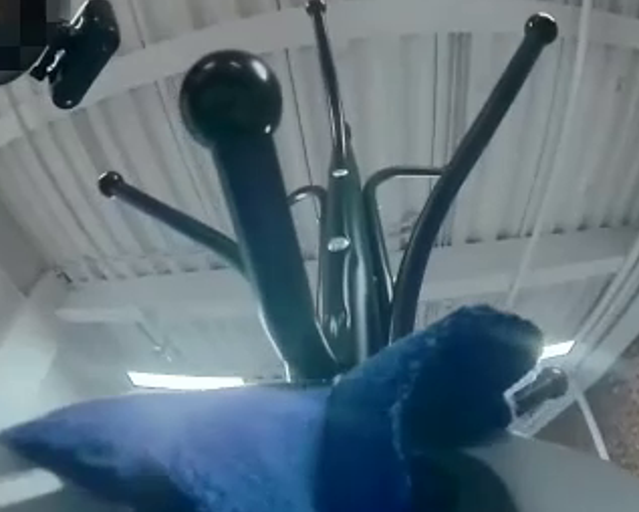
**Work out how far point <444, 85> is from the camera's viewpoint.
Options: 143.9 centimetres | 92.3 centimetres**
143.9 centimetres

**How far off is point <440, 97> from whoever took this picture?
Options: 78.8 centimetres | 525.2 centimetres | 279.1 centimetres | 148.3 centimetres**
148.3 centimetres

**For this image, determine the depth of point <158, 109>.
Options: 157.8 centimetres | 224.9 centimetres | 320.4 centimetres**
157.8 centimetres

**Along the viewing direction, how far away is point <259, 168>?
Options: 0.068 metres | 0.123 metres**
0.068 metres

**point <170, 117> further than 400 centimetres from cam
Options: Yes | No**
No

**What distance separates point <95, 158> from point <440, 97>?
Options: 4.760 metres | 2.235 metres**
2.235 metres

